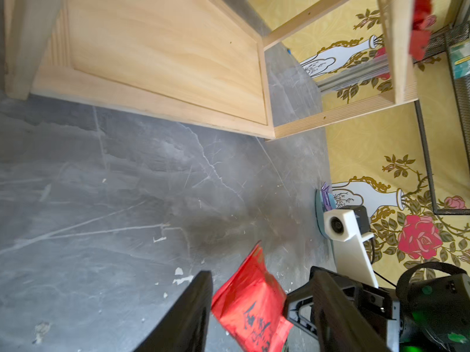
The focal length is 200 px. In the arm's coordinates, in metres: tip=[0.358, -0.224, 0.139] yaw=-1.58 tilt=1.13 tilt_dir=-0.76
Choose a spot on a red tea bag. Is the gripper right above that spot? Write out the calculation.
Red tea bag: pixel (250, 307)
Spot straight below the gripper: (131, 257)
Gap right in the image: about 0.053 m
Gap up in the image: about -0.034 m
Image right, in the arm's axes = (cos(yaw), sin(yaw)) = (cos(-1.58), sin(-1.58)) = (-0.009, -1.000)
Image up, in the arm's axes = (-sin(yaw), cos(yaw)) = (1.000, -0.009)
Move = gap right * image right + gap up * image up = 0.053 * (-0.009, -1.000) + (-0.034) * (1.000, -0.009) = (-0.034, -0.053) m
Goal = tip + move = (0.358, -0.224) + (-0.034, -0.053) = (0.324, -0.277) m
Distance to move = sqrt((-0.034)^2 + (-0.053)^2) = 0.063 m
Lined up (within 0.02 m)? 0.063 >= 0.02, so no
